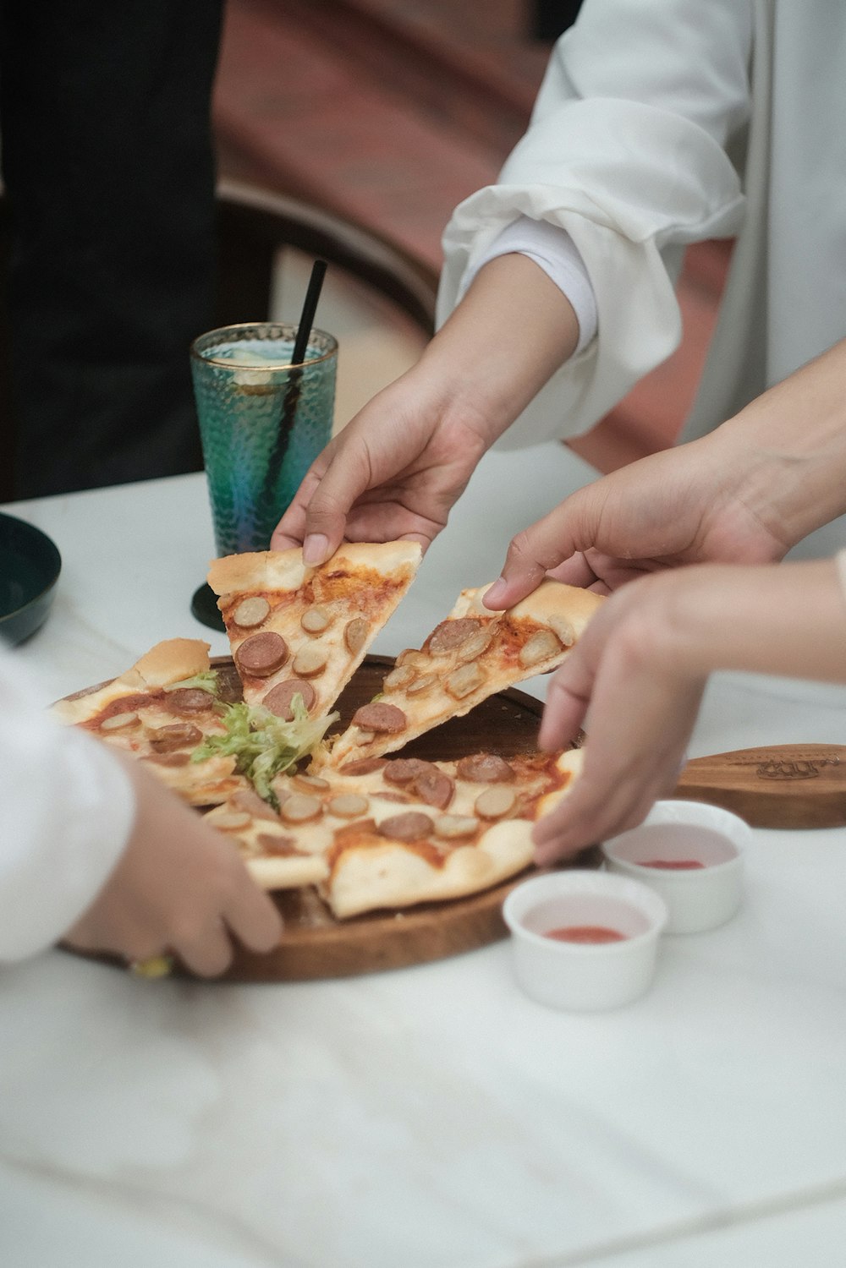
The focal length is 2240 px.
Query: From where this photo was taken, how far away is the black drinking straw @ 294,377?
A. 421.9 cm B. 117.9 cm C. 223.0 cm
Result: B. 117.9 cm
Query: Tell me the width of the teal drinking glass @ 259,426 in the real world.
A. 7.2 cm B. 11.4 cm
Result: A. 7.2 cm
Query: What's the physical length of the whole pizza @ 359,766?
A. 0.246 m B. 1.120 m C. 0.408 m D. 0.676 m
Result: A. 0.246 m
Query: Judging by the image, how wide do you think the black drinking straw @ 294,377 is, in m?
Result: 0.007 m
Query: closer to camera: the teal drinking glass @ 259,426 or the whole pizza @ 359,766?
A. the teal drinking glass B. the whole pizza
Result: B. the whole pizza
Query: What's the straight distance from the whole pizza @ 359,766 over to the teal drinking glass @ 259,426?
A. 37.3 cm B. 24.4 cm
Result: B. 24.4 cm
